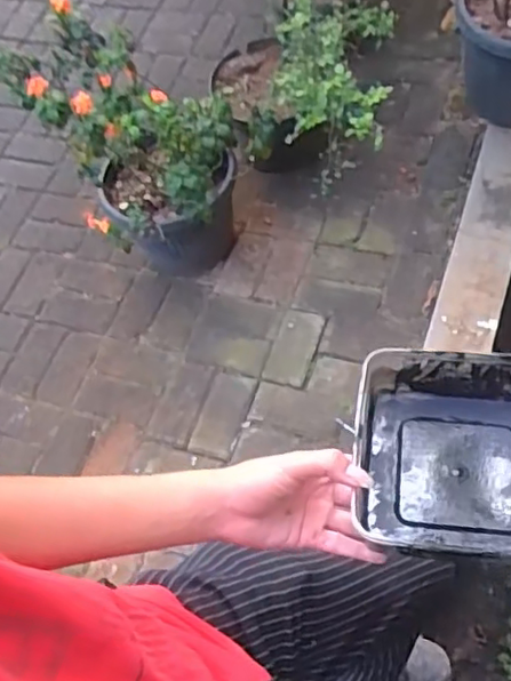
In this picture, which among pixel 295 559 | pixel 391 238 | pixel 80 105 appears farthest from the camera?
pixel 391 238

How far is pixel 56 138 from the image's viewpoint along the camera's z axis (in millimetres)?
2198

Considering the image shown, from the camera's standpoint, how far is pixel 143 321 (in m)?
1.792

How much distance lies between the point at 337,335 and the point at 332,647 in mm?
1097

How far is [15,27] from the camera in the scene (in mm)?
2498

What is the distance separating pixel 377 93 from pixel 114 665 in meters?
1.135

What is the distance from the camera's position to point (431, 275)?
1732 mm

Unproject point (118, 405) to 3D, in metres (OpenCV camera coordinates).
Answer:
(-0.325, 0.155, 1.671)

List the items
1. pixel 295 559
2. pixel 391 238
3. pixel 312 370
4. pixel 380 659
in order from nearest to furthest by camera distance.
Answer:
pixel 295 559 → pixel 380 659 → pixel 312 370 → pixel 391 238

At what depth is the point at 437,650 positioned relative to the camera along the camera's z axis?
1.058m

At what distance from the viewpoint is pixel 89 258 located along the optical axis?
189.8 centimetres

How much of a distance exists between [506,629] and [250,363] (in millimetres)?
894

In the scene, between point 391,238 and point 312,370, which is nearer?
point 312,370

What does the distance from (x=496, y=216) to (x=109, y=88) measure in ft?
2.796

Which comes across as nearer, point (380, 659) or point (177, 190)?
point (380, 659)

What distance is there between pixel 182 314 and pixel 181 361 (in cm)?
14.0

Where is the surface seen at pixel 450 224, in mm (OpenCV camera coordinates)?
(504, -298, 1809)

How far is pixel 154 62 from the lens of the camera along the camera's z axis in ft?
7.565

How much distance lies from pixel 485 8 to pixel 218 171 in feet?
2.356

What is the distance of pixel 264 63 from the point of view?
76.64 inches

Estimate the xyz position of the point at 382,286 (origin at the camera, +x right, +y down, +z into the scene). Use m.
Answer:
(0.318, -0.135, 1.753)

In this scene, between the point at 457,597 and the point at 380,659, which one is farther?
the point at 457,597

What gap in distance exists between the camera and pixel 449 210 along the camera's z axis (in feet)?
5.969
